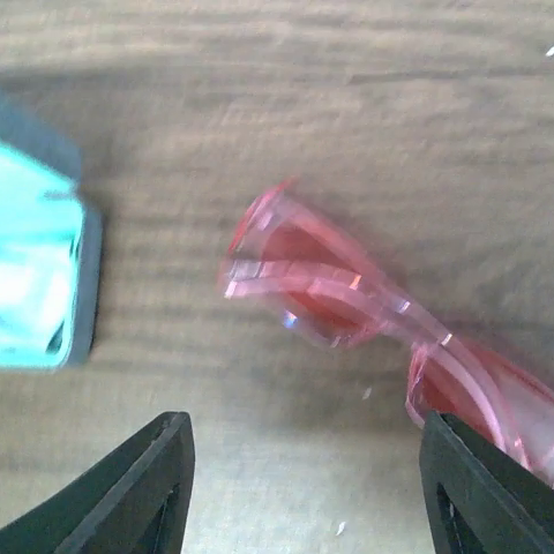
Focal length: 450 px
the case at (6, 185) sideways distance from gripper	12 cm to the left.
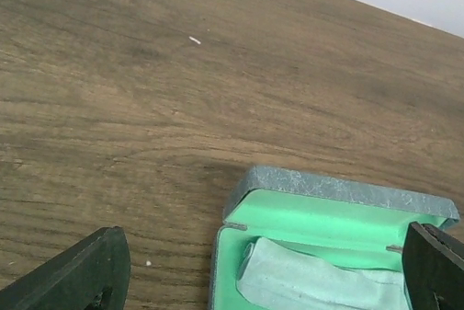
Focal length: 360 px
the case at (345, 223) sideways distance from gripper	6 cm to the right.
